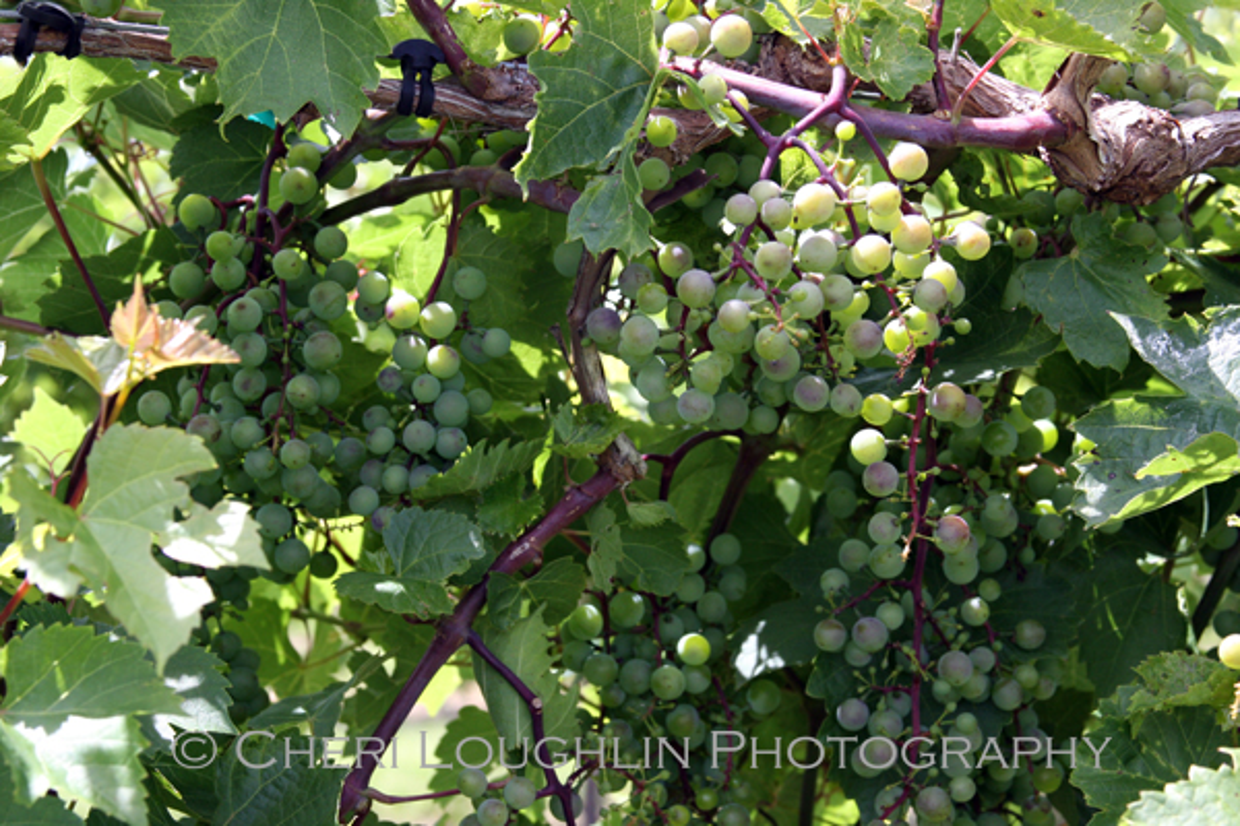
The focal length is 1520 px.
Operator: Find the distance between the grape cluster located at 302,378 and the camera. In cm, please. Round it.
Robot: 59 centimeters
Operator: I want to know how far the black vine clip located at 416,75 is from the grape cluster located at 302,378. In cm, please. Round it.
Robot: 12 centimeters
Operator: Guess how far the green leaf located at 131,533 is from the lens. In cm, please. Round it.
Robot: 43 centimeters
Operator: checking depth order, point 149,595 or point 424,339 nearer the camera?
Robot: Point 149,595
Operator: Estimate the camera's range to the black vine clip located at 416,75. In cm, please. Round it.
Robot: 57 centimeters
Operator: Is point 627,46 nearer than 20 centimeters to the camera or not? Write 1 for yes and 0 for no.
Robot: 0
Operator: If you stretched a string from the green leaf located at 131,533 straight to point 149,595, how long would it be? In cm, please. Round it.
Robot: 2 centimeters
